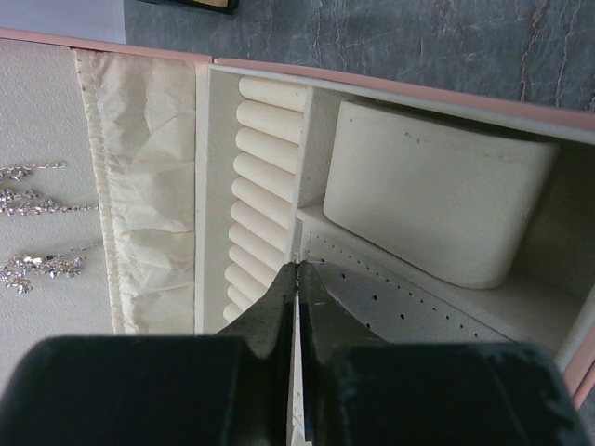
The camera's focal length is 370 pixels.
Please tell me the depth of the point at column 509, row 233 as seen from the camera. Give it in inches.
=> Maybe 3.9 in.
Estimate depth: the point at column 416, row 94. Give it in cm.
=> 9.8 cm from the camera.
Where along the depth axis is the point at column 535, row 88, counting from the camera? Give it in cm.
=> Depth: 14.5 cm.
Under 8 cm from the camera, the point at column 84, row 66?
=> Nope
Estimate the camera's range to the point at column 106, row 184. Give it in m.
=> 0.186 m or so.
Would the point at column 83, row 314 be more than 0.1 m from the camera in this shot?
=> Yep
